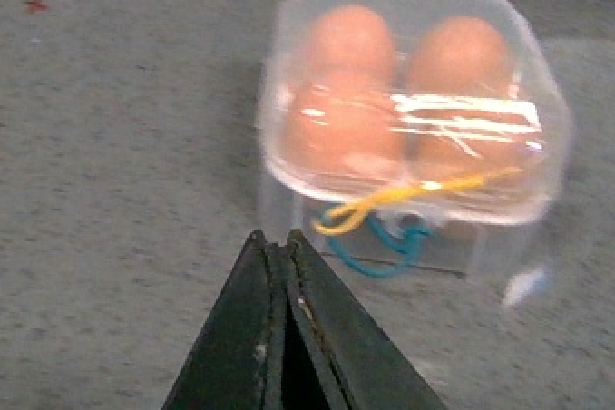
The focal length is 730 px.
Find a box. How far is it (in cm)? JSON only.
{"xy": [412, 104], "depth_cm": 23.8}
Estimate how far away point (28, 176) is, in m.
0.284
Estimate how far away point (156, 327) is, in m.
0.229
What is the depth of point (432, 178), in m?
0.232
